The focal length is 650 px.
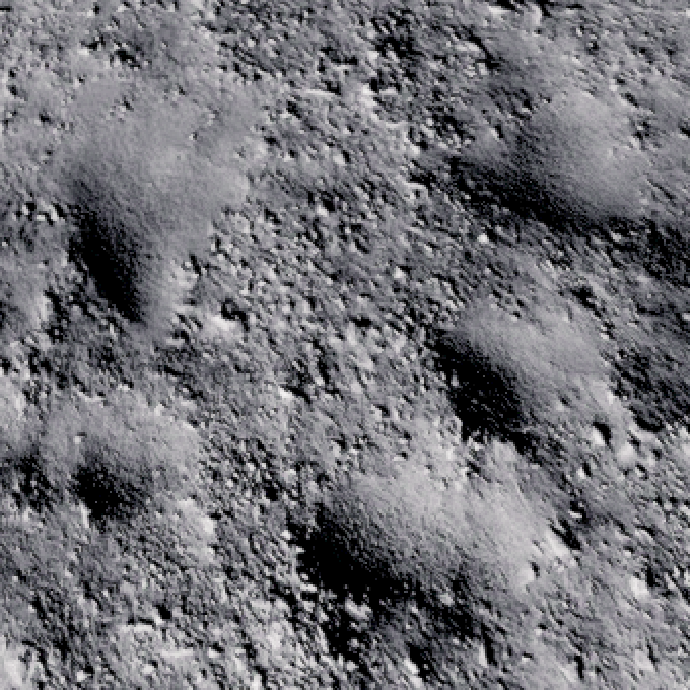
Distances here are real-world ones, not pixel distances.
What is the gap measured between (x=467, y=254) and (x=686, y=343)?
4.01 feet

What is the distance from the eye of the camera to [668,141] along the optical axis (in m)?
3.50

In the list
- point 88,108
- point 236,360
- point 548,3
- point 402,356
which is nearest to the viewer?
point 402,356

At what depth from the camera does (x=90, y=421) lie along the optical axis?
148 inches

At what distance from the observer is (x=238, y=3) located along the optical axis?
14.6ft

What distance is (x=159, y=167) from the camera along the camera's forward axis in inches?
164

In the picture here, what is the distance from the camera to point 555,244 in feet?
11.4

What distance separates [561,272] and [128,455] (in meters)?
2.50

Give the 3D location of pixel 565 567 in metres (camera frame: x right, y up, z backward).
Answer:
(1.01, -0.98, -2.99)

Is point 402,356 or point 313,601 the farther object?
point 402,356

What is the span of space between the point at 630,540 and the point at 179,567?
2.15 m

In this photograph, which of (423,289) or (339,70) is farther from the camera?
(339,70)

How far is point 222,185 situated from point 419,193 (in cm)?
123

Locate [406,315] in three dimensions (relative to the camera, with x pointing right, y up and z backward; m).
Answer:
(0.35, 0.18, -3.51)

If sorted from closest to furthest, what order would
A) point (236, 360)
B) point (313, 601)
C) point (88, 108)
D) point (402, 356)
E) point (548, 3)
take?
point (313, 601), point (402, 356), point (236, 360), point (548, 3), point (88, 108)

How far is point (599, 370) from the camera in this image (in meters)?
3.21

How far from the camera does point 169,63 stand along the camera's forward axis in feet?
14.4

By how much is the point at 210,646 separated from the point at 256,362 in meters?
1.35

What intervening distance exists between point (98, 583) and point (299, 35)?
347cm

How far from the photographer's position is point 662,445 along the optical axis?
3.05 meters

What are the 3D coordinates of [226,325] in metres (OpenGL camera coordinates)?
(-0.65, 0.13, -3.74)

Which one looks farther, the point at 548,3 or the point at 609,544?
the point at 548,3

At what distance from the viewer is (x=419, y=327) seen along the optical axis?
11.4 feet
